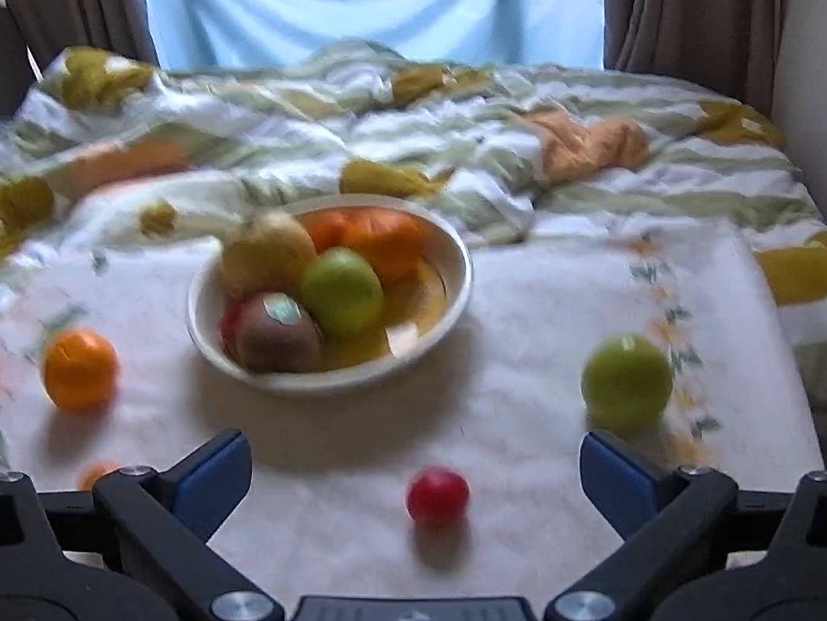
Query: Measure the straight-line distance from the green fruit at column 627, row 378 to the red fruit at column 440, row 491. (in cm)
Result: 11.6 cm
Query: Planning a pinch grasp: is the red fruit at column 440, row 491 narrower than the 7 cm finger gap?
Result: yes
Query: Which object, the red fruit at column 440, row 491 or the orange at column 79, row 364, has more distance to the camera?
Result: the orange
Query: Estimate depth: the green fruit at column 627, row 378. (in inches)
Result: 11.7 in
